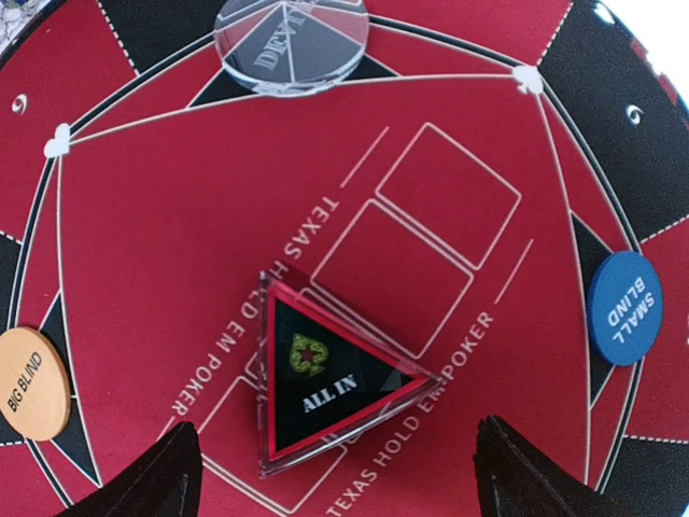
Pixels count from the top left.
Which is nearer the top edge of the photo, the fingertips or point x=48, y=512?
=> The fingertips.
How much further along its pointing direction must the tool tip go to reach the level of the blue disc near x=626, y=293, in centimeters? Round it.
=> 4 cm.
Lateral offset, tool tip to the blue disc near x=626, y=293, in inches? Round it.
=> 5 in to the right.
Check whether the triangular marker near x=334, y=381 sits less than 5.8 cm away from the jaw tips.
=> Yes.
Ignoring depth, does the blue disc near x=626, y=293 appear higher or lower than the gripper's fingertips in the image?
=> Higher.
